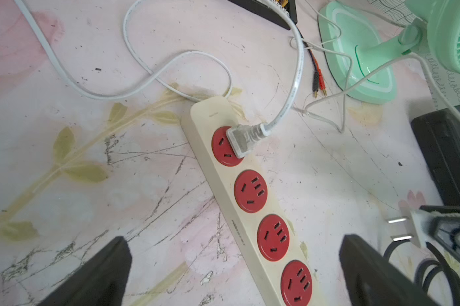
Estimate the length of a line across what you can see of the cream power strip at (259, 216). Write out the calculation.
Actual size ≈ 5.2 cm
Edge pixels: (231, 230), (279, 207)
Size in the image = √((279 − 231)² + (230 − 207)²) = 53 px
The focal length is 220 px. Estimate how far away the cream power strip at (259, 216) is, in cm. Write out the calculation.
Depth = focal length × actual size / size in the image = 220 × 5.2 / 53 = 21.6 cm
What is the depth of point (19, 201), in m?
0.154
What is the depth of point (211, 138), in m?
0.208
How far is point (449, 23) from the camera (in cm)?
26.0
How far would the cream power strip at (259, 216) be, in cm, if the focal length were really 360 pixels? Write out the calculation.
Depth = focal length × actual size / size in the image = 360 × 5.2 / 53 = 35.3 cm
